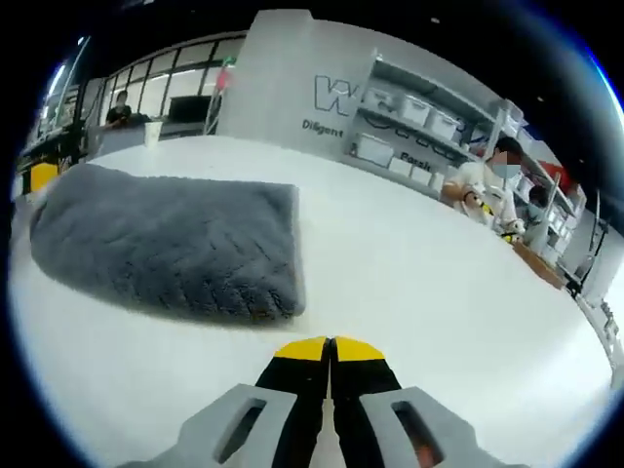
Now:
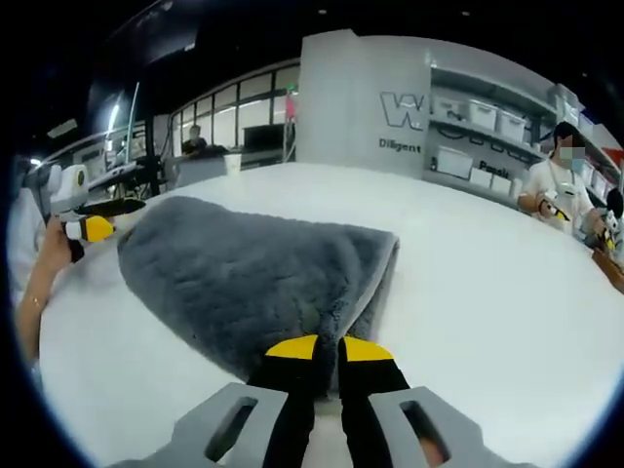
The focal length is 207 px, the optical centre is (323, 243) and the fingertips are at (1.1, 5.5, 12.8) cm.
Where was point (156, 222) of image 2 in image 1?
[68, 192]
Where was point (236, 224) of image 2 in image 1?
[144, 187]
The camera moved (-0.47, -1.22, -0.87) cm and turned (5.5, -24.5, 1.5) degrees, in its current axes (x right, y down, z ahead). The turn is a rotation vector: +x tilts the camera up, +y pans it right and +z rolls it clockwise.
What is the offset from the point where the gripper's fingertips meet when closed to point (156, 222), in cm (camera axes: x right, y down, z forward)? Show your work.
Match in image 1: (68, 192)
Lens distortion: too large to triangulate
Depth by eye: about 19.6 cm
Right of the camera: about -21.0 cm
Down from the camera: about -2.6 cm
From the fingertips = (right, down, depth) - fingertips = (-21.0, -2.6, 19.6) - (1.1, 5.5, 12.8) = (-22.1, -8.1, 6.8) cm
If I closed now, would that point be between the fingertips? no
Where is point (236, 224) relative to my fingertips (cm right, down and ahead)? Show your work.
Match in image 1: (144, 187)
Lens distortion: too large to triangulate
Depth by eye: about 21.9 cm
Right of the camera: about -9.8 cm
Down from the camera: about -2.1 cm
From the fingertips = (right, down, depth) - fingertips = (-9.8, -2.1, 21.9) - (1.1, 5.5, 12.8) = (-10.9, -7.6, 9.1) cm
If I closed now, would that point be between the fingertips? no
